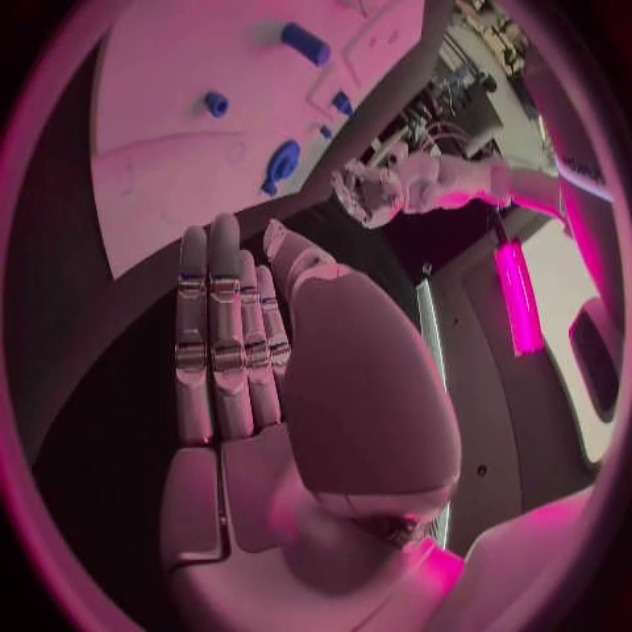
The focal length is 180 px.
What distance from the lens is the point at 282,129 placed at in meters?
0.175

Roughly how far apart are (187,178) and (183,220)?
4.6cm

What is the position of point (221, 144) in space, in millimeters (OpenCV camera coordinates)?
(-87, -132, 129)

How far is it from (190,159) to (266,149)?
0.106 metres

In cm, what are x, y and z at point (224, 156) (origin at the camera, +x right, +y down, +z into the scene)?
(-9.1, -13.2, 14.3)

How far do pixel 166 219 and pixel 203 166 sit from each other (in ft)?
0.185

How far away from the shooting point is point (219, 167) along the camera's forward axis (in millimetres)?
150

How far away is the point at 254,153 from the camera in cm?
17.6

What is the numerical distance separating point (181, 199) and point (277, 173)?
15.1cm

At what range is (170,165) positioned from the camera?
3.89 inches

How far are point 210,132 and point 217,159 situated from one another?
1.29 inches

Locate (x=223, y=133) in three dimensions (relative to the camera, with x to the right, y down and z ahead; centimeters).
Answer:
(-8.2, -13.4, 12.0)

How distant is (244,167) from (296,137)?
90mm

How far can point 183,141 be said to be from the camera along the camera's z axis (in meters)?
0.094

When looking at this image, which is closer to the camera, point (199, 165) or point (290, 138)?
point (199, 165)

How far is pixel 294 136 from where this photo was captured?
20.3cm

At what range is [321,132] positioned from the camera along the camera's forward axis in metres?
0.235

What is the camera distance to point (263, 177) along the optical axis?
23.2 cm

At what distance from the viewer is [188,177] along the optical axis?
4.93 inches

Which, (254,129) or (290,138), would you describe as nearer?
(254,129)
